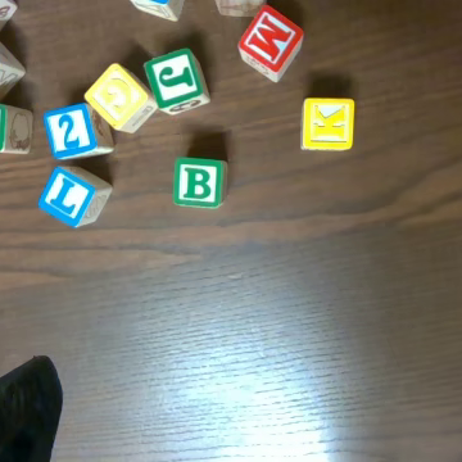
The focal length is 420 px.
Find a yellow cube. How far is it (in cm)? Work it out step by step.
Pixel: (329, 113)
Endpoints: (304, 123), (354, 125)
Size in the image = √((354 - 304)² + (125 - 123)²) = 50 px
Real size ≈ 3.1 cm
Depth = focal length × real size / size in the image = 420 × 3.1 / 50 = 26.0 cm
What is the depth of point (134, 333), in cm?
31.3
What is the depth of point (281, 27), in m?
0.248
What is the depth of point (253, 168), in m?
0.292
